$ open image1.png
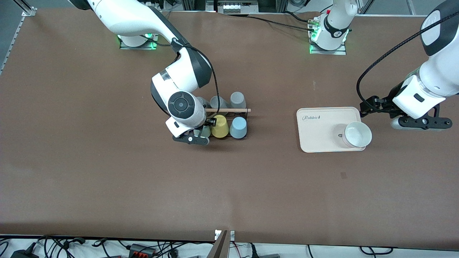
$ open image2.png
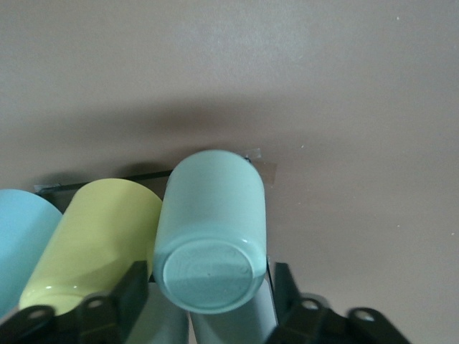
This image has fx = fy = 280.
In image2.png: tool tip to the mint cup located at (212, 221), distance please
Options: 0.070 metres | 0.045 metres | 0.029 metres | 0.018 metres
0.045 metres
